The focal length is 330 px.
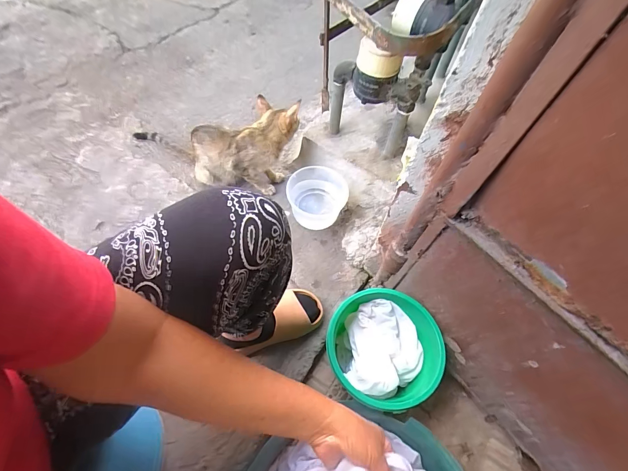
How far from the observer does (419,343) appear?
1.980 ft

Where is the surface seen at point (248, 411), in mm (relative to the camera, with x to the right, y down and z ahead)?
(-63, 169, 315)

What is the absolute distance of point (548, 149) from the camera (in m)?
0.296

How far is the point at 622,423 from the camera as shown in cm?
38.5

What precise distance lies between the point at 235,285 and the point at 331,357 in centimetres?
31.1

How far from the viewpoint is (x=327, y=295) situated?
2.397 ft

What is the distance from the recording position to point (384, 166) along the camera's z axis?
2.518 ft

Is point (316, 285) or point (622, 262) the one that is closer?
point (622, 262)

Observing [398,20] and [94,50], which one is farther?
[94,50]

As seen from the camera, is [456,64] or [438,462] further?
[438,462]

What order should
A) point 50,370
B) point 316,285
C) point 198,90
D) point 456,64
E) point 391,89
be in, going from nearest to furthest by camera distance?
point 50,370 → point 456,64 → point 391,89 → point 316,285 → point 198,90

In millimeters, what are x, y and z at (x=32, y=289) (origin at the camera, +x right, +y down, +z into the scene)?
(-162, 31, 188)

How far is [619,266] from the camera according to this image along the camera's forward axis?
29.4cm

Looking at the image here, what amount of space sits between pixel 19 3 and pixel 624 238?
188.5 cm

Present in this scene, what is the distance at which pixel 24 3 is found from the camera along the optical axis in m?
1.223

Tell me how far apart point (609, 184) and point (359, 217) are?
560 mm

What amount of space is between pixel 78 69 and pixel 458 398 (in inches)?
58.92

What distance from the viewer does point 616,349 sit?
1.101ft

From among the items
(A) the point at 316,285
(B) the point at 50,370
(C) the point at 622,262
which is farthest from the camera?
(A) the point at 316,285

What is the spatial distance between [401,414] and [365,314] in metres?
0.172

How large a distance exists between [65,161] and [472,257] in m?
1.024

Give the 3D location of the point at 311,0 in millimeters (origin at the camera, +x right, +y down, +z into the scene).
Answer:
(-12, -994, 1384)

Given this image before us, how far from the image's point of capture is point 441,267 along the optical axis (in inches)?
19.64
